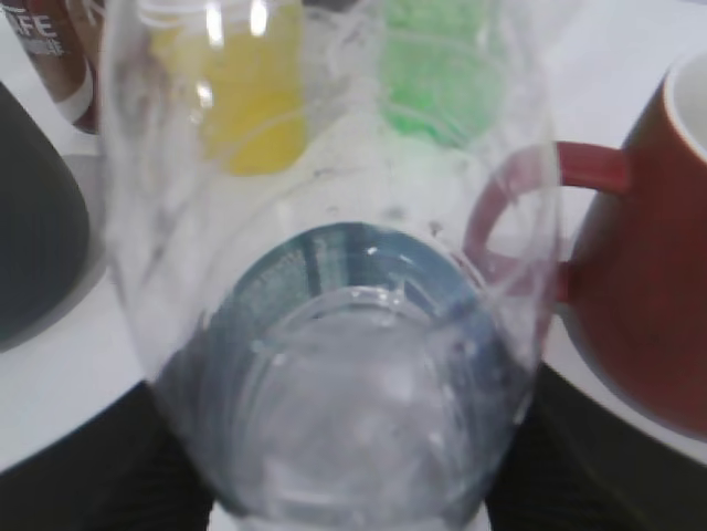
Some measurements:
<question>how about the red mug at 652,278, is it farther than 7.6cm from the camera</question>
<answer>Yes.</answer>
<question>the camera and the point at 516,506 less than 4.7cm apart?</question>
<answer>No.</answer>
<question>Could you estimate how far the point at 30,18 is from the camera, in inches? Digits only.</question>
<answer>7.7</answer>
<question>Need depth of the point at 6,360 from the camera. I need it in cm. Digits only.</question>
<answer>17.0</answer>
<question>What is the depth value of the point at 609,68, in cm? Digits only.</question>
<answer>25.7</answer>
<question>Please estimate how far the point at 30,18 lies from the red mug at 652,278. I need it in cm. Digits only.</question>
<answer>21.6</answer>
